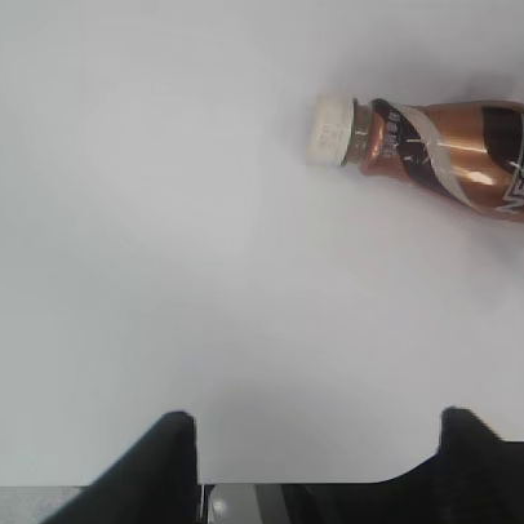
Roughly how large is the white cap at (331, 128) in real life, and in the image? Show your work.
Physical span ≈ 3.1 cm
Edge pixels: (326, 162), (337, 97)
Apparent span = √((337 − 326)² + (162 − 97)²) = 66 px
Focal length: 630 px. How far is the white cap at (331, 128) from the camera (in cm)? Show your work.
Depth = focal length × physical span ÷ apparent span = 630 × 3.1 ÷ 66 = 29.6 cm
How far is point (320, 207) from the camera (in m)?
0.341
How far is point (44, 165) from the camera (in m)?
0.317
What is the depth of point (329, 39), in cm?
33.4
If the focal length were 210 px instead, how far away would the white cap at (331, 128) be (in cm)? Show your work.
Depth = focal length × physical span ÷ apparent span = 210 × 3.1 ÷ 66 = 9.9 cm
